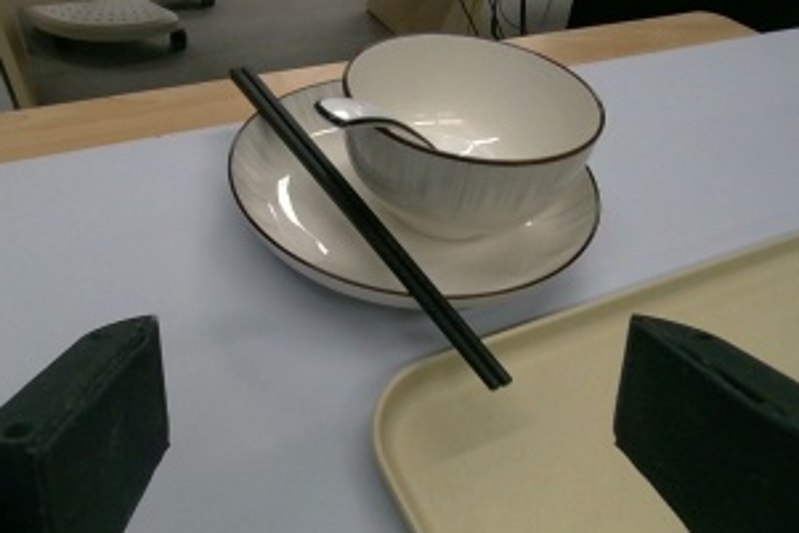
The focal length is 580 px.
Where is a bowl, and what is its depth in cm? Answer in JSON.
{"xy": [508, 115], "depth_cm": 29.2}
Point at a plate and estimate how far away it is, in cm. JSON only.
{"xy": [487, 266], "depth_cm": 27.2}
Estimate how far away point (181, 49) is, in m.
1.651
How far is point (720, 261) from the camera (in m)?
0.277
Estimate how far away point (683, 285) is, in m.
0.272
